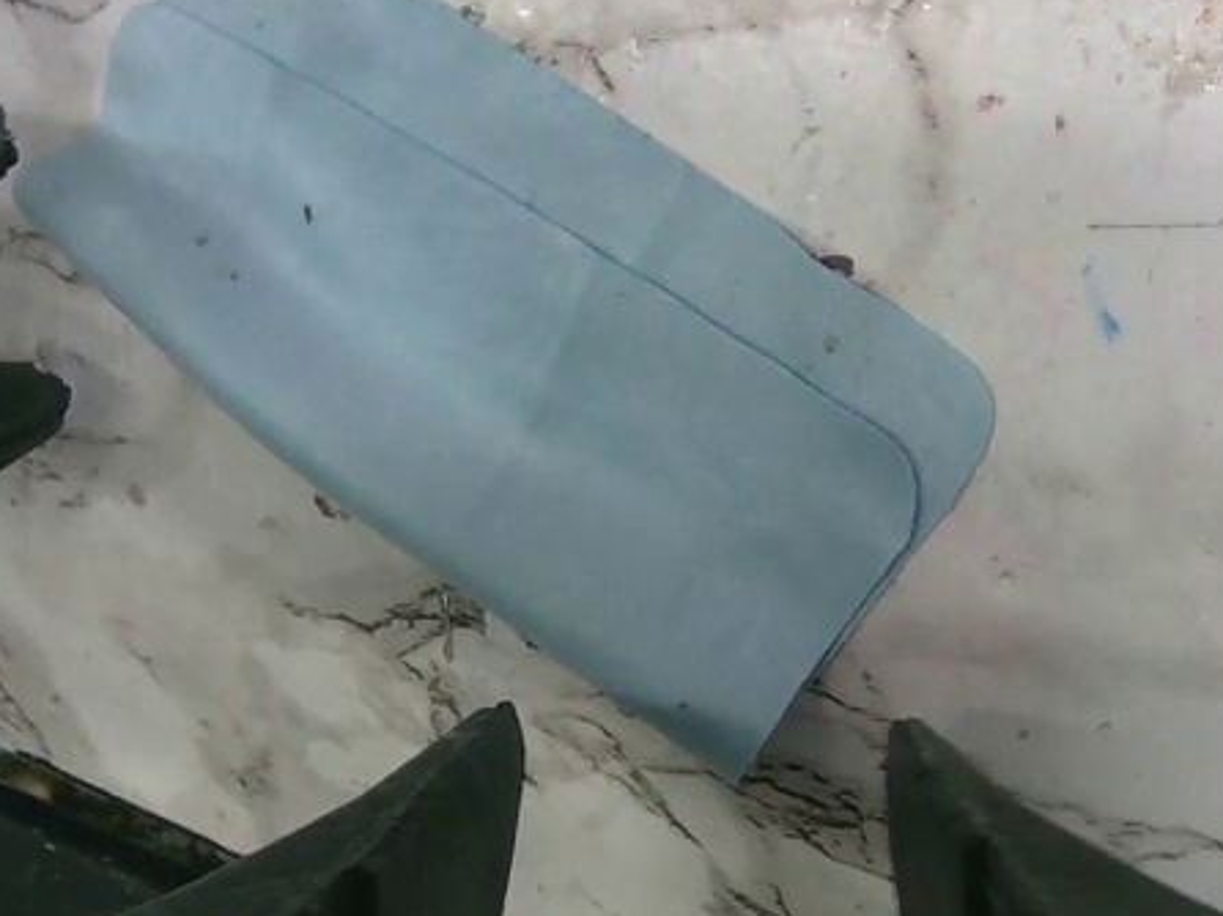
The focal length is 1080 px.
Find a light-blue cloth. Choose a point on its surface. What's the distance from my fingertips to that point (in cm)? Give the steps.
Where the fingertips would meet: pixel (701, 747), depth: about 14.9 cm
Light-blue cloth: pixel (481, 308), depth: about 16.0 cm
Ahead = object depth - fingertip depth = 16.0 - 14.9 = 1.1 cm
Right of the fingertips: about -3.3 cm
Down from the fingertips: about -6.4 cm
Total distance = sqrt(ahead^2 + right^2 + down^2) = sqrt(1.1^2 + (-3.3)^2 + (-6.4)^2) = 7.3 cm
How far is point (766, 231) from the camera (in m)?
0.143
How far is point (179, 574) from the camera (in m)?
0.198
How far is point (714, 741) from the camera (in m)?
0.173
